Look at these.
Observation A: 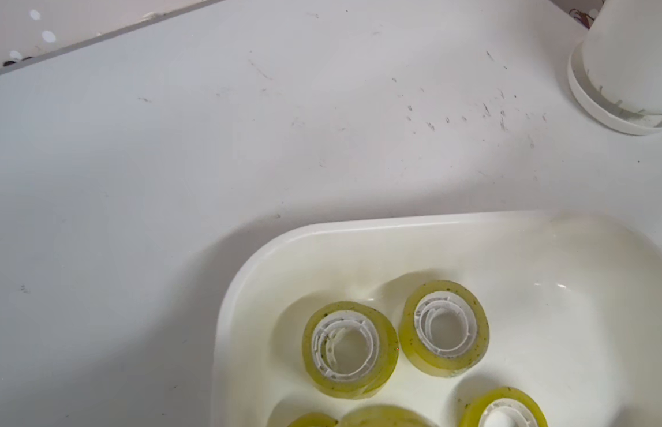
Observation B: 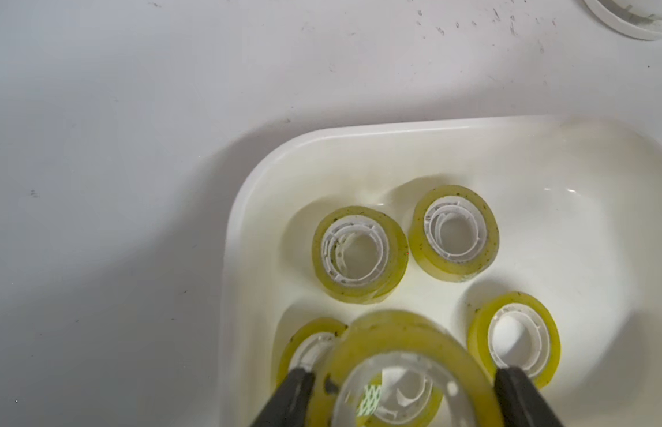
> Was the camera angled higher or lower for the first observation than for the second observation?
higher
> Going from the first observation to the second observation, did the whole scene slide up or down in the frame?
up
